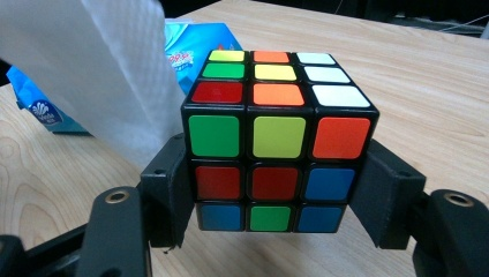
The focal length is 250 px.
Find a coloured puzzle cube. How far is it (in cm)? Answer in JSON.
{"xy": [280, 115], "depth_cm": 7.4}
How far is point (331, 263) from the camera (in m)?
0.14
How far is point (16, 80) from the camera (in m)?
0.23
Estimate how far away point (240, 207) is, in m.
0.09
